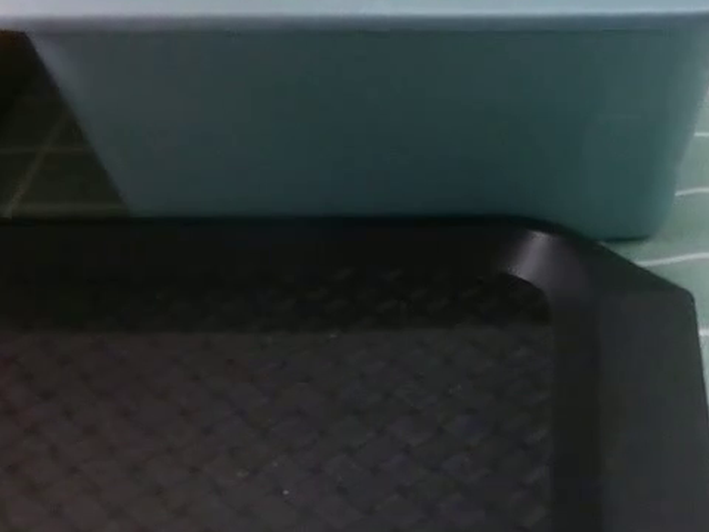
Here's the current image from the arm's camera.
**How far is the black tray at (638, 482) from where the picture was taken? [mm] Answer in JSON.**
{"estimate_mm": 276}

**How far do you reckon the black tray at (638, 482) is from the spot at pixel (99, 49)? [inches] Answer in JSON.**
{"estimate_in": 7.6}

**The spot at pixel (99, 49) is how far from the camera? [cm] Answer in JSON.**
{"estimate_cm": 38.2}

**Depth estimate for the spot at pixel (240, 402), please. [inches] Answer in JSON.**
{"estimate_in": 14.3}

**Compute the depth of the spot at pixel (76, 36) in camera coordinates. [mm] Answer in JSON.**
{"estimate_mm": 379}

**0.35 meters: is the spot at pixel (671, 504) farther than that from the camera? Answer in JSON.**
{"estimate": false}

